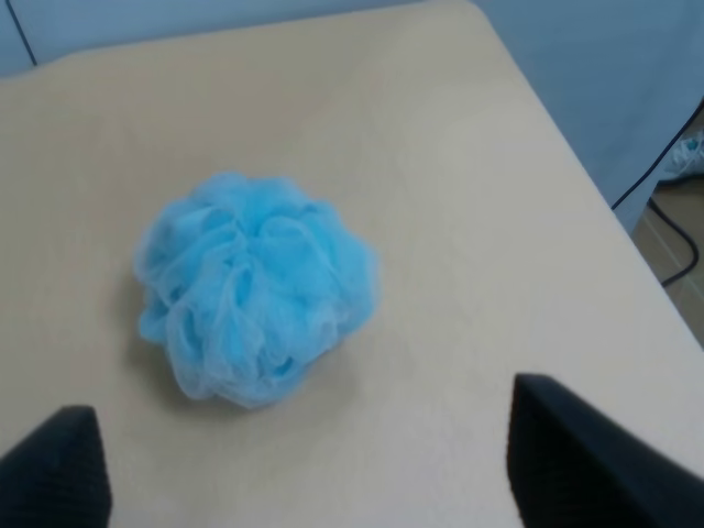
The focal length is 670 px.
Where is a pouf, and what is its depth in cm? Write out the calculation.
Location: (255, 288)
Endpoints: (167, 354), (330, 206)
Size in pixels = √((330 - 167)² + (354 - 206)²) = 220 px
Physical size ≈ 12.5 cm
Depth = focal length × physical size / size in pixels = 670 × 12.5 / 220 = 38.1 cm
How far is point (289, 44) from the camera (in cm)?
62.5
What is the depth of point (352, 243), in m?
0.387
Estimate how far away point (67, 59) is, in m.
0.609
